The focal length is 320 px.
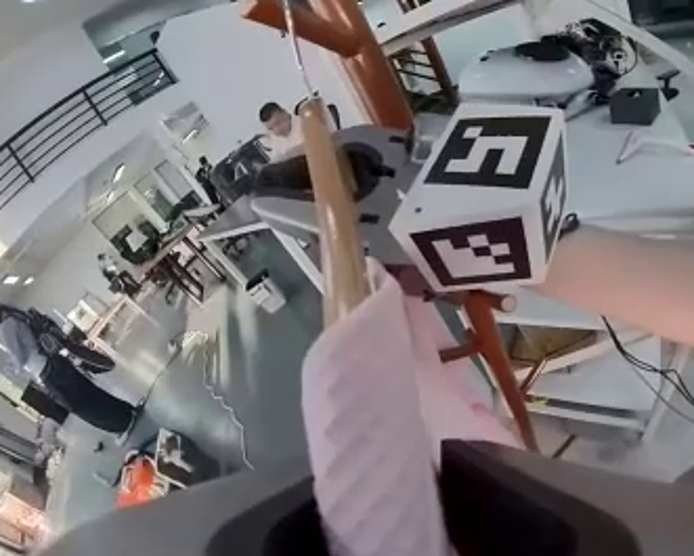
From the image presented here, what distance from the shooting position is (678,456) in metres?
0.67

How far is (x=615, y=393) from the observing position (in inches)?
35.19

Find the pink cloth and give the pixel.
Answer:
(388, 498)

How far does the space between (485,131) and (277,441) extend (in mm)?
1795

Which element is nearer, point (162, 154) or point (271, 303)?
point (271, 303)

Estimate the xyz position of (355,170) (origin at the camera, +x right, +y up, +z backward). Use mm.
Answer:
(5, 76, -222)

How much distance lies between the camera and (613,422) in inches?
33.61

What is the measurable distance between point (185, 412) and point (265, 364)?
85.2 centimetres

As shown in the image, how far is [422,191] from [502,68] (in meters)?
1.01

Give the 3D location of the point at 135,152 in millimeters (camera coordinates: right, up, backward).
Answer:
(-3666, 2119, -4961)

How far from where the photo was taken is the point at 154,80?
4.84 meters

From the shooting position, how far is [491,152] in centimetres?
13.1

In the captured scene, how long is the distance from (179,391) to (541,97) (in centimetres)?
311.4

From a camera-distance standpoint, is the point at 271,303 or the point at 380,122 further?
the point at 271,303

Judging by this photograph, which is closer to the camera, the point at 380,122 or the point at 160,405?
the point at 380,122

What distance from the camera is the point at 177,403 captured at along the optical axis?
8.085 feet

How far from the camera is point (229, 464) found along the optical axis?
1.67m

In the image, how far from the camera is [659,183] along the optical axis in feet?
1.37
